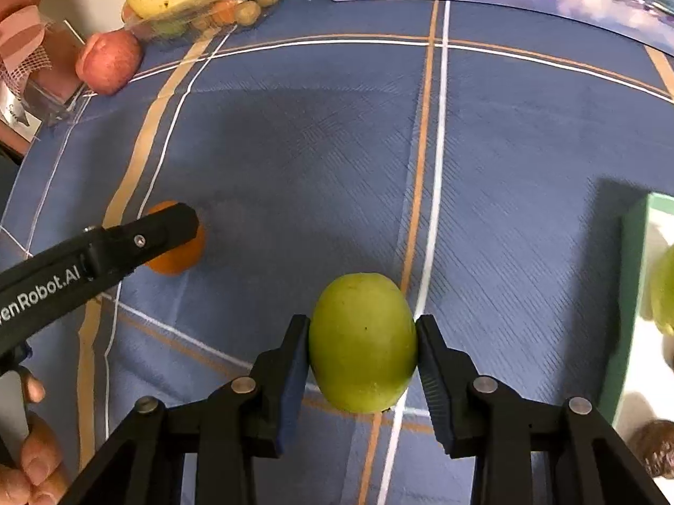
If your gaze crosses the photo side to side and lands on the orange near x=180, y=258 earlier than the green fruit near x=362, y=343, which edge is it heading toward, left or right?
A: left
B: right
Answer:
B: right
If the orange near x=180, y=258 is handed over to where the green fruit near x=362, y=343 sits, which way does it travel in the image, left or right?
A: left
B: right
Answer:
B: right
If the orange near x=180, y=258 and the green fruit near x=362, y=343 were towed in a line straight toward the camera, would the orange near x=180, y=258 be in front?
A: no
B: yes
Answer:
A: no
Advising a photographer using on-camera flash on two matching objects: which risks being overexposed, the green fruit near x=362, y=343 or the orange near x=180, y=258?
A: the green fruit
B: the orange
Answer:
A: the green fruit
